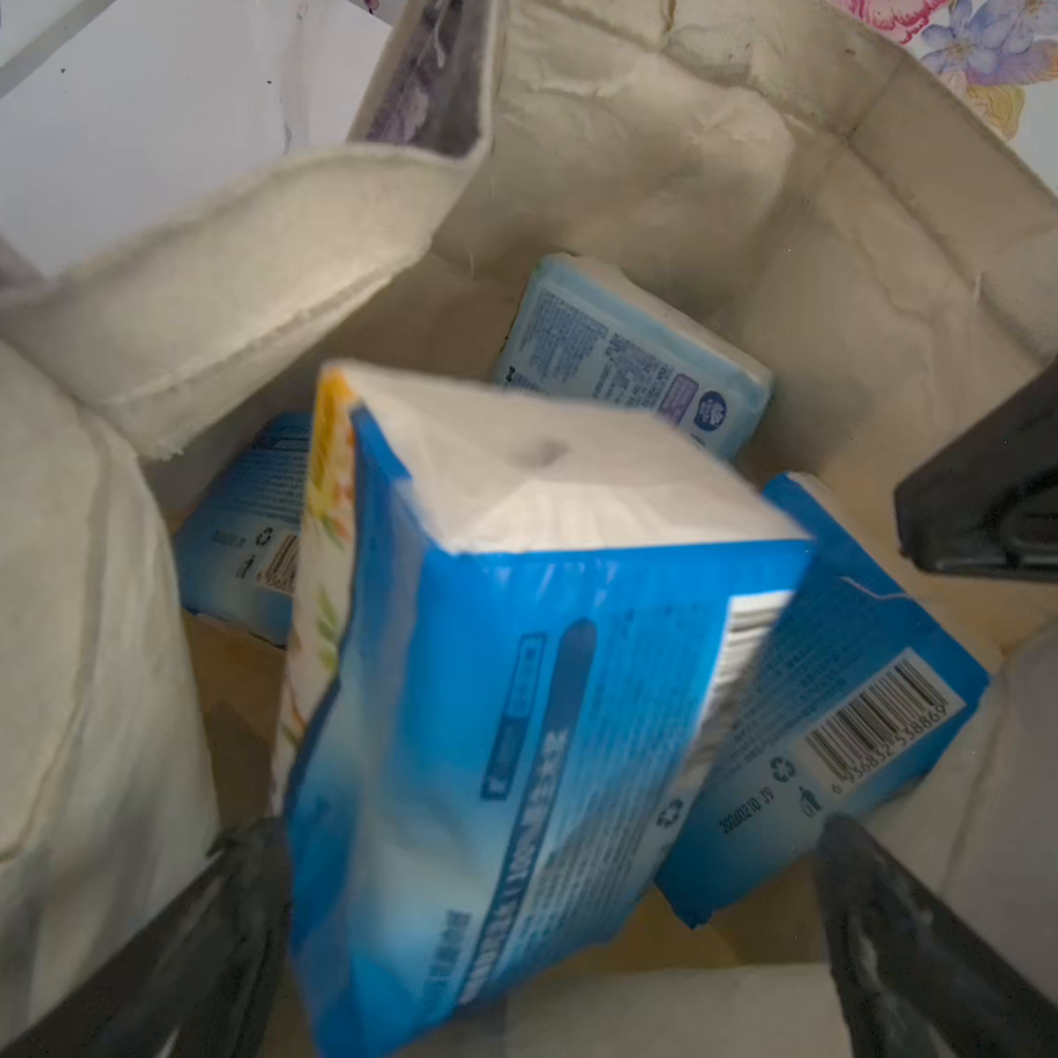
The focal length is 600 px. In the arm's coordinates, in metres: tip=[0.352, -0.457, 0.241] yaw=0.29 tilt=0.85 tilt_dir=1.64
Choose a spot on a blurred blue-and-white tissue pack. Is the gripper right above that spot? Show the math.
Blurred blue-and-white tissue pack: pixel (523, 689)
Going straight down, the gripper lands at: (539, 840)
Error right in the picture ≈ -0.008 m
Error up in the picture ≈ 0.023 m
Picture right, in the arm's axes = (cos(yaw), sin(yaw)) = (cos(0.29), sin(0.29)) = (0.958, 0.286)
Picture up, in the arm's axes = (-sin(yaw), cos(yaw)) = (-0.286, 0.958)
Move = error right × picture right + error up × picture up = -0.008 × (0.958, 0.286) + 0.023 × (-0.286, 0.958) = (-0.014, 0.020) m
Target = tip + move = (0.352, -0.457) + (-0.014, 0.020) = (0.338, -0.437) m
Distance to move = √((-0.014)² + 0.020²) = 0.024 m
Lined up (within 0.02 m)? 0.024 ≥ 0.02, so no
